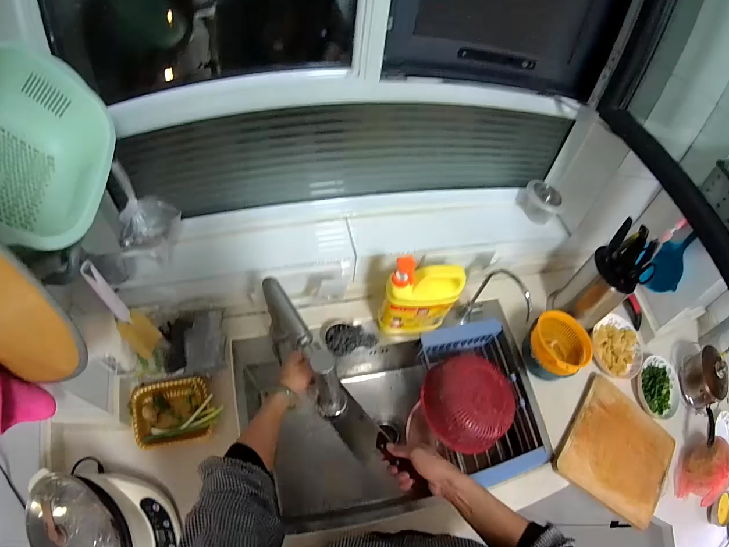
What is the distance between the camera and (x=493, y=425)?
2.377 ft

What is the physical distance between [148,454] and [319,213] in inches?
25.21

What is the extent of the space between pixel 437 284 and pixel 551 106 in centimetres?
47.7

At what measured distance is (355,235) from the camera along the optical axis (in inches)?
30.66

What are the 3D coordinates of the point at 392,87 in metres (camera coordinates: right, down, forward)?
(0.049, -0.327, 0.567)

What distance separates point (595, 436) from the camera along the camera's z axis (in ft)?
2.19

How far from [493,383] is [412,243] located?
37.0 cm

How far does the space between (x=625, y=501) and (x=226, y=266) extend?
110.7 cm

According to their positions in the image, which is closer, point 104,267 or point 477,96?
point 104,267

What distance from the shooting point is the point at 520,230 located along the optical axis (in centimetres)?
86.2

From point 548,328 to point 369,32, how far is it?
72.5 cm

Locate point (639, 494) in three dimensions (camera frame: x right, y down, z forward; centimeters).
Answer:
(71.1, 55.6, 57.7)

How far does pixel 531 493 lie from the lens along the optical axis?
61.7cm

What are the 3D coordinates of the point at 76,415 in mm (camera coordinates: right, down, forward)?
(-645, 307, 558)

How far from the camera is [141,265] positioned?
0.70 m

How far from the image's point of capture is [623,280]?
2.232 feet

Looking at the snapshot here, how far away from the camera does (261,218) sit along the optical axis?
72.8cm

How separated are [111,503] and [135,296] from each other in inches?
18.16

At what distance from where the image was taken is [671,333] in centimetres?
83.9
